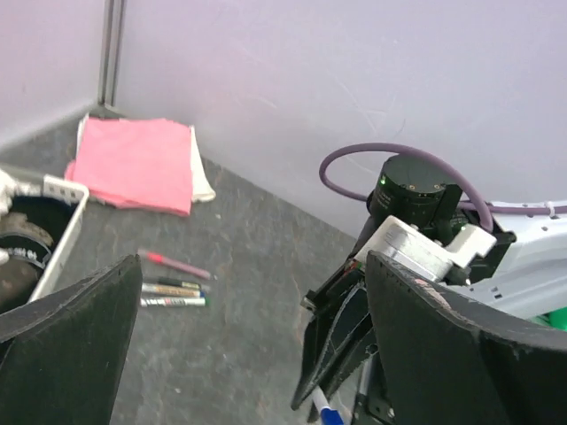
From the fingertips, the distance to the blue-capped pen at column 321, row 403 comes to 19.5 centimetres.
